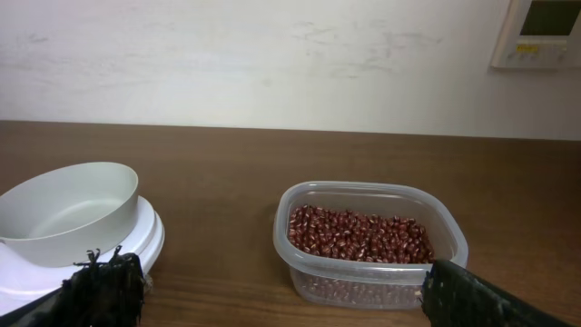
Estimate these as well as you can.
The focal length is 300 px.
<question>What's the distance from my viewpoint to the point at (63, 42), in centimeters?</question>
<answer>58 centimeters</answer>
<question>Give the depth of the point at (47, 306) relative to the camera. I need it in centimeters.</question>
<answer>6 centimeters</answer>
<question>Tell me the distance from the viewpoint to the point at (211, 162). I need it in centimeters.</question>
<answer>51 centimeters</answer>
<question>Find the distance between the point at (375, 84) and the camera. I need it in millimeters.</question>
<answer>570 millimeters</answer>
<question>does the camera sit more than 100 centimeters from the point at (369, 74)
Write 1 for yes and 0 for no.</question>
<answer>0</answer>
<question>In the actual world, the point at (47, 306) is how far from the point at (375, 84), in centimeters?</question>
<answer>58 centimeters</answer>
